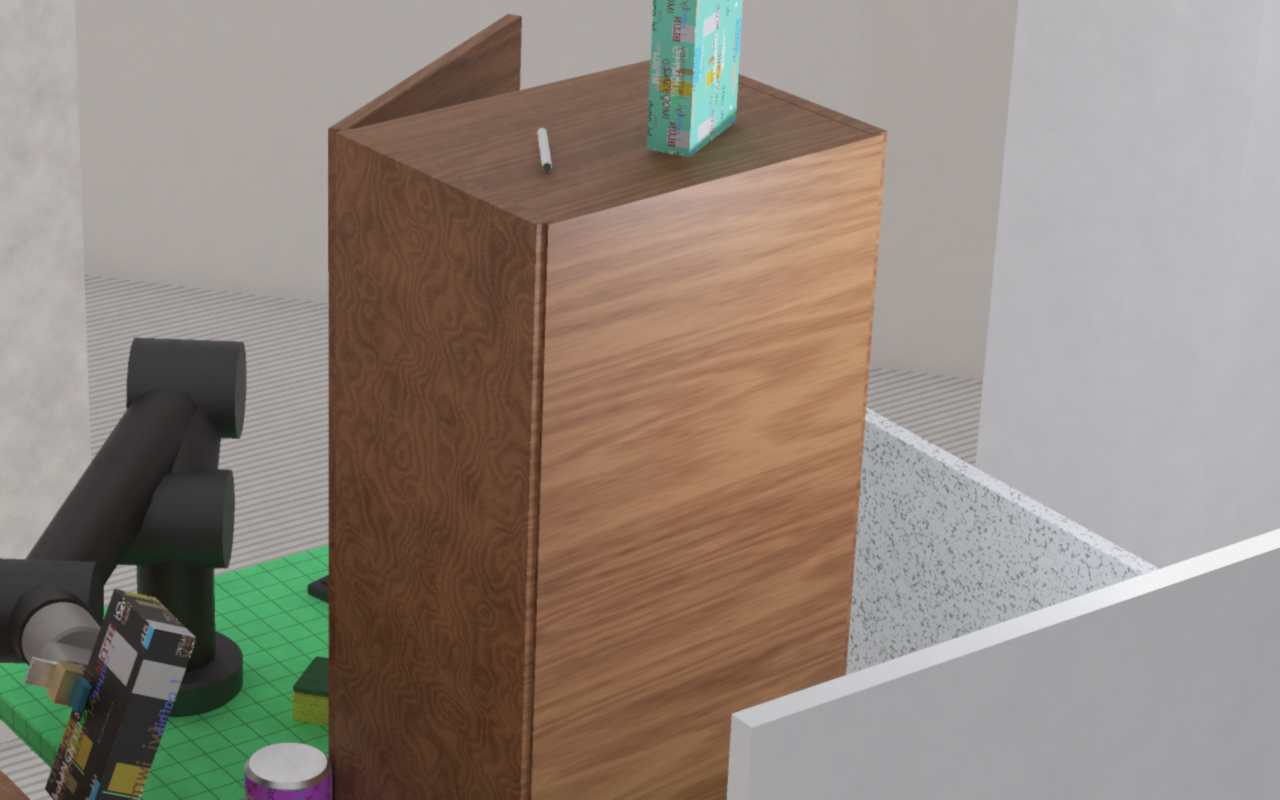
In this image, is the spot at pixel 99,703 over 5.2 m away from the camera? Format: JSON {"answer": false}
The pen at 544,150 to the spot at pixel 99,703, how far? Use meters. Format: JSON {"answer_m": 0.59}
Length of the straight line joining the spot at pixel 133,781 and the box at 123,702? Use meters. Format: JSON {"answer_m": 0.07}
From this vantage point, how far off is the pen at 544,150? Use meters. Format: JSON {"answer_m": 2.39}
